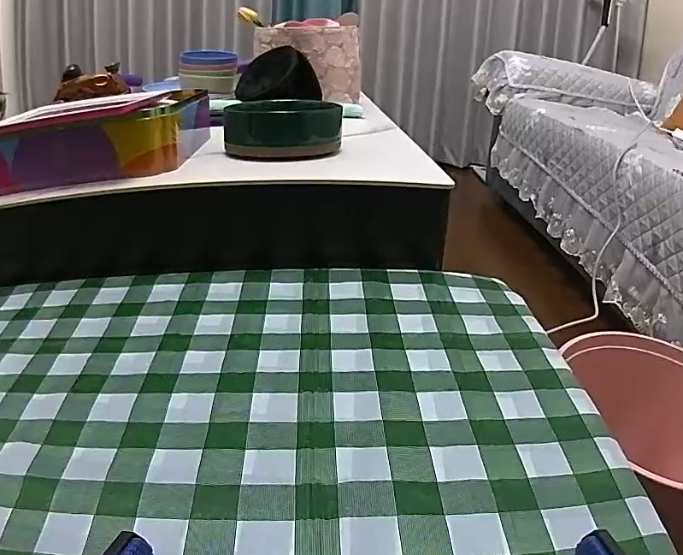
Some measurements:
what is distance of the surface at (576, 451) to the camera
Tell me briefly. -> About 316 mm from the camera.
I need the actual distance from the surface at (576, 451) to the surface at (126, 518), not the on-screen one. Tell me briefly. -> Around 291 mm.
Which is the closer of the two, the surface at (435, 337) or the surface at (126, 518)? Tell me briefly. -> Going with the surface at (126, 518).
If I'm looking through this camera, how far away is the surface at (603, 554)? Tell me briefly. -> About 86 mm from the camera.
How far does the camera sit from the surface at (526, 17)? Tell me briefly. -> I'd say 2125 mm.
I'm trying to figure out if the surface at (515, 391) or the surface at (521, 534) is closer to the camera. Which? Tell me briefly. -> Pretty sure it's the surface at (521, 534).
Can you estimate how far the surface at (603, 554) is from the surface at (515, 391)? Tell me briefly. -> They're about 301 mm apart.
